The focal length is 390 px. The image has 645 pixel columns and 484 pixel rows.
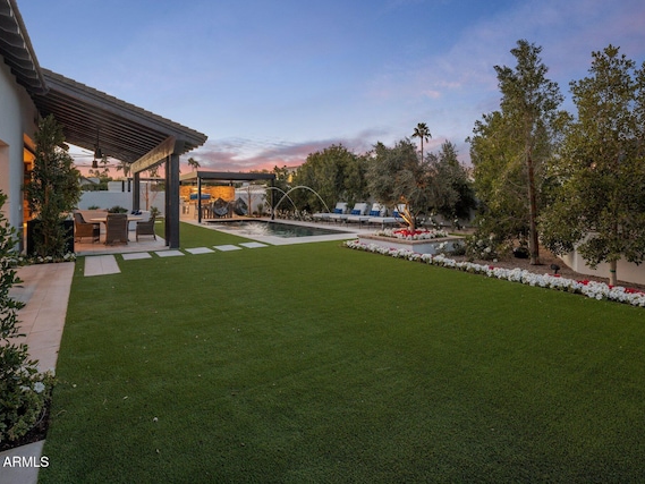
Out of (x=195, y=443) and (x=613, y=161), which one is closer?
(x=195, y=443)

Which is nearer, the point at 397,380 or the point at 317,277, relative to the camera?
the point at 397,380

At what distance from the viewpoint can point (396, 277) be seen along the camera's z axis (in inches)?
281

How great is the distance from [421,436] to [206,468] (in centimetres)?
125

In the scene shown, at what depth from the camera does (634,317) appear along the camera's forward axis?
15.4ft

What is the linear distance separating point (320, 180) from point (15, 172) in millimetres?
16339

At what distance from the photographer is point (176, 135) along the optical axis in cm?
1004

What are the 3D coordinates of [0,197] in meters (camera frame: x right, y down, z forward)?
(-1.79, -0.25, 2.18)

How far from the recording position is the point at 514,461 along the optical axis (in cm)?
212

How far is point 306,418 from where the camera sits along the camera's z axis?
8.38 ft

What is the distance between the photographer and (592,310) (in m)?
5.05

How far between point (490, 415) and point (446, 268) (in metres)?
5.73

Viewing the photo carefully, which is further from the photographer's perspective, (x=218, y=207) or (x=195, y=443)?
(x=218, y=207)

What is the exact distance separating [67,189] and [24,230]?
6.35ft

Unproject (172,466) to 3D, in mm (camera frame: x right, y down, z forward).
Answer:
(-812, 1219, 2114)

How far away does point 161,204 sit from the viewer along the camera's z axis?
28769 mm

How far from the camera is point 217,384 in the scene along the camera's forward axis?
9.98ft

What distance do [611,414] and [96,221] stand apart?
1248 centimetres

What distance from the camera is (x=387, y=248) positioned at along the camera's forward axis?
10047mm

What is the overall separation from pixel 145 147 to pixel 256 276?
372 inches

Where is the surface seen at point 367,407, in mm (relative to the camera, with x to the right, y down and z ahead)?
(318, 1158, 2695)

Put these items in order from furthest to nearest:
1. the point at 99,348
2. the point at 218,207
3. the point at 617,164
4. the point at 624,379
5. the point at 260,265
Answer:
the point at 218,207, the point at 260,265, the point at 617,164, the point at 99,348, the point at 624,379

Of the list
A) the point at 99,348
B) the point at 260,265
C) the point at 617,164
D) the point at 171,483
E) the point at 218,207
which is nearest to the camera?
the point at 171,483
